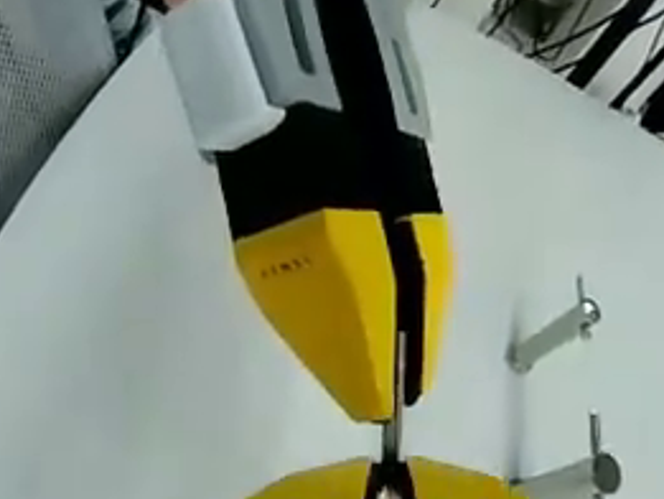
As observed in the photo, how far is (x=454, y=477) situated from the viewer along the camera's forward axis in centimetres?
10.2

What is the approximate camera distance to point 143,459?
7.70 inches

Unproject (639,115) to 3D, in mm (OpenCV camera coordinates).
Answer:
(1308, -559, 1978)

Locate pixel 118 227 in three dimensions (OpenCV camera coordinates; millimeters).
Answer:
(-103, -10, 246)

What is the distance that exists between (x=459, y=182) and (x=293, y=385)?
0.622 feet

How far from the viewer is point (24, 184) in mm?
263

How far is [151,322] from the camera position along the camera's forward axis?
0.229m

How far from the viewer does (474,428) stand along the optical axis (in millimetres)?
257

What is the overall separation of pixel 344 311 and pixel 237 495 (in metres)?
0.137

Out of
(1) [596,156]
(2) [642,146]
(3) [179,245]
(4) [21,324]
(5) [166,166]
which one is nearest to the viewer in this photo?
(4) [21,324]

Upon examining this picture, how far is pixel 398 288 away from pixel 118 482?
0.142 meters

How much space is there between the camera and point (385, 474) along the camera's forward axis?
113mm

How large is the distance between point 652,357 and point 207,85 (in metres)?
0.363

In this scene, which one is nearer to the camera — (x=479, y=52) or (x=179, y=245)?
(x=179, y=245)

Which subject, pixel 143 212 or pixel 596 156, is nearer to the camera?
pixel 143 212

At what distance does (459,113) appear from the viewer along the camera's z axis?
1.313ft

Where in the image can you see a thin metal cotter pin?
(395, 411)

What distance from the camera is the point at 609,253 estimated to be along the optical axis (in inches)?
14.86
